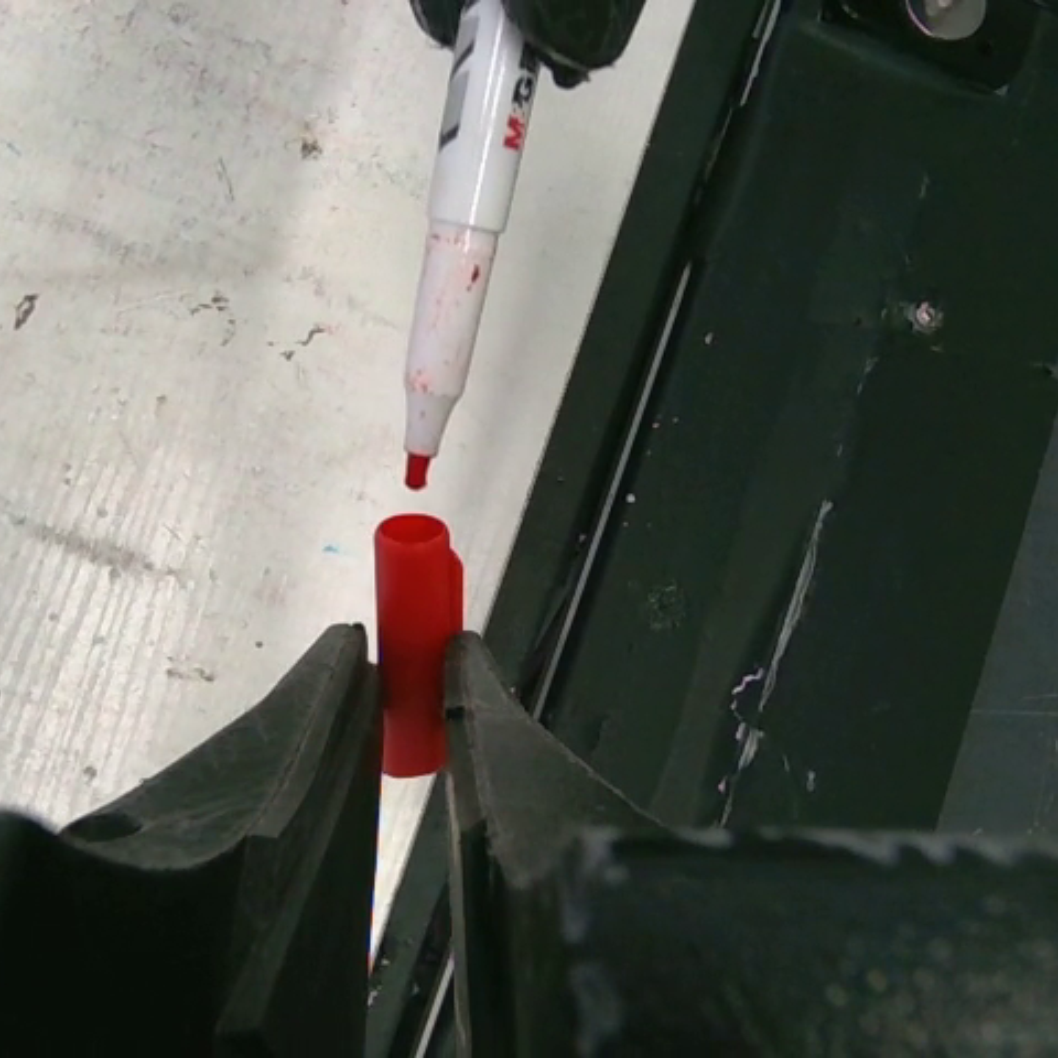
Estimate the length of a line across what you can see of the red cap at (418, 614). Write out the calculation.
Actual size: about 4.0 cm
Edge pixels: (418, 514), (418, 774)
Apparent size = 774 - 514 = 260 px
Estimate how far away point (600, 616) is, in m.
0.294
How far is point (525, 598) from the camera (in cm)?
29.1
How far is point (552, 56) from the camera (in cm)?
10.1
